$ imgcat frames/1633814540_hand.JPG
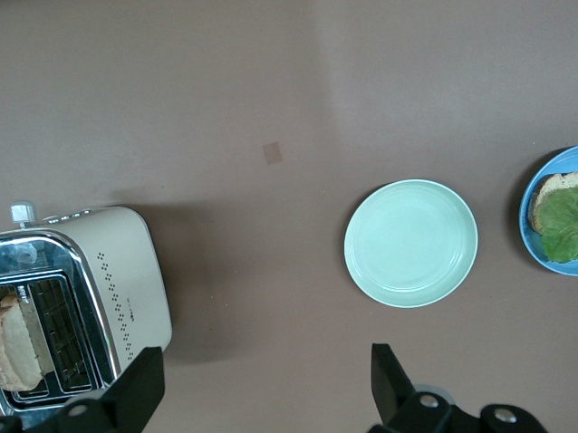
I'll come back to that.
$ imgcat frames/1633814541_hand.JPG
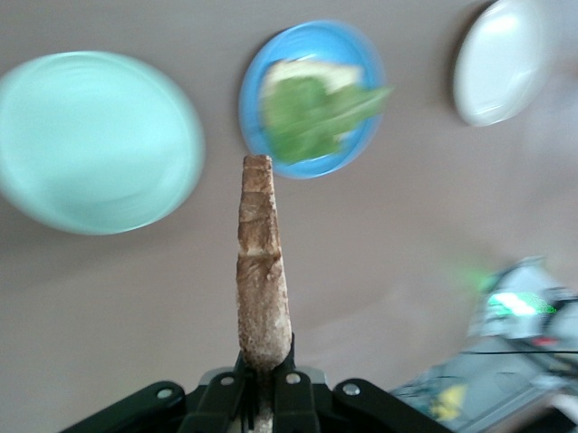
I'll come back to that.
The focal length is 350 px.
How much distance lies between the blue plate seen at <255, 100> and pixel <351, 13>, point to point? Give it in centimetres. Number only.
17.5
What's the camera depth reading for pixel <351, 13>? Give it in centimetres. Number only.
46.1
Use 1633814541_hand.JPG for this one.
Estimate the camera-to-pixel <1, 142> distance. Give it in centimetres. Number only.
35.2
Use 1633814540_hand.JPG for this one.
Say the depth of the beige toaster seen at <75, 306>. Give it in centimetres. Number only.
38.6
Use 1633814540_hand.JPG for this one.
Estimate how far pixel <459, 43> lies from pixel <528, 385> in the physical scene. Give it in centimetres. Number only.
56.2
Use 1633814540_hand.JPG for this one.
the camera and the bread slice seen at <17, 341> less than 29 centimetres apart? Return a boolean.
False
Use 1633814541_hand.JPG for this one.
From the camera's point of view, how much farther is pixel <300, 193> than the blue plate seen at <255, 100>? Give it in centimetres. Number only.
10.2
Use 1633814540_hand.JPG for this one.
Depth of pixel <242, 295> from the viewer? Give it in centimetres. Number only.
57.2
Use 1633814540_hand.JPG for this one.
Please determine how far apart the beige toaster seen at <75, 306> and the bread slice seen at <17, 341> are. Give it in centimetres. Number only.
6.5
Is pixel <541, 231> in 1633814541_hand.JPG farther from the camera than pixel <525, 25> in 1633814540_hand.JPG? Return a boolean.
True
